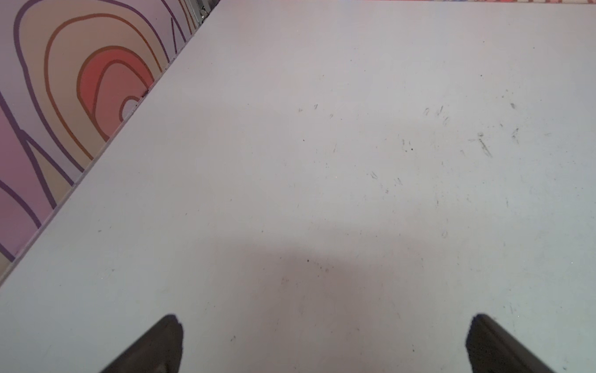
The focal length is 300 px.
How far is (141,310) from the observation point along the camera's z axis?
7.49 inches

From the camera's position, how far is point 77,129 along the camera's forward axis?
0.314 meters

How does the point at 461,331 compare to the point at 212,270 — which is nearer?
the point at 461,331

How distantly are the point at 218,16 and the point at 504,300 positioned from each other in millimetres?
398

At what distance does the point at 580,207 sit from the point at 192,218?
0.848 ft

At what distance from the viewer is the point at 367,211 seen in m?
0.198

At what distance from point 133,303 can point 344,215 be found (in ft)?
0.455

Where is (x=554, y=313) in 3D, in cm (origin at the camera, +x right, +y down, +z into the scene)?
(13.6, 6.3, 14.9)

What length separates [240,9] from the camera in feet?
1.223

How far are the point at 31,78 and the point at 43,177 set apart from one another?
0.267 feet

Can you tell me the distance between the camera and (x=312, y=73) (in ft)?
0.934

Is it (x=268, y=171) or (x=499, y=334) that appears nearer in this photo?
(x=499, y=334)

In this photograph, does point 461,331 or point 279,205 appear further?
point 279,205

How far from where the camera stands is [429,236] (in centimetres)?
18.2

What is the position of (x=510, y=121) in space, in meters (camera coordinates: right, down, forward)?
(0.169, -0.048, 0.217)

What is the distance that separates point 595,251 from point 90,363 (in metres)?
0.292

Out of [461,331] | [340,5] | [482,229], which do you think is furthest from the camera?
[340,5]

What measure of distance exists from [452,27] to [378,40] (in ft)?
0.265

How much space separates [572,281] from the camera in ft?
0.508

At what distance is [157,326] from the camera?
82 millimetres

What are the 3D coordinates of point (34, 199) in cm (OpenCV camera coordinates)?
(-23.4, 0.9, 28.9)

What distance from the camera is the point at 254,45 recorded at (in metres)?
0.325

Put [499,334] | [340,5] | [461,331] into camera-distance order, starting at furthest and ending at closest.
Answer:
[340,5]
[461,331]
[499,334]
